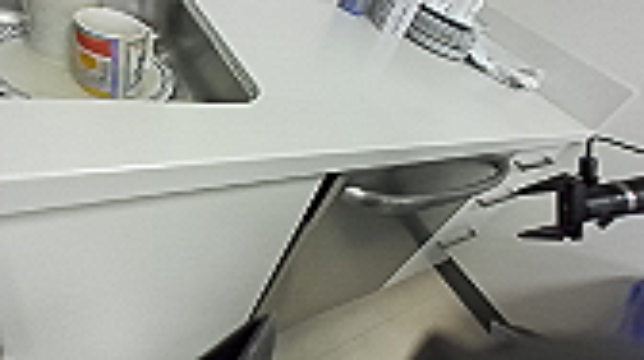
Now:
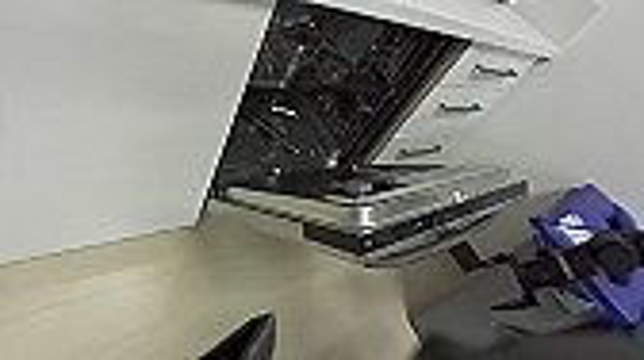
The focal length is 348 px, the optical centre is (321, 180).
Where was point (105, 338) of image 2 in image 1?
out of view
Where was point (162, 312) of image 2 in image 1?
out of view
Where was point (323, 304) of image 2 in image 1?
out of view
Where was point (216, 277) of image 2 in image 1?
hidden
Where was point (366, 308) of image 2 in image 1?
out of view
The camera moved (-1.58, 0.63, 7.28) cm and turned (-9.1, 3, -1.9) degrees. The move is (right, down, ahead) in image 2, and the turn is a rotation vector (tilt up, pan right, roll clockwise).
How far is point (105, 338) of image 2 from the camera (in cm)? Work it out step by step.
In image 1: out of view, so can't triangulate
Depth by eye ≈ 90.9 cm
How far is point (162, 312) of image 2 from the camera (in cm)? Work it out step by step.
In image 1: out of view, so can't triangulate
Depth by eye ≈ 100.3 cm
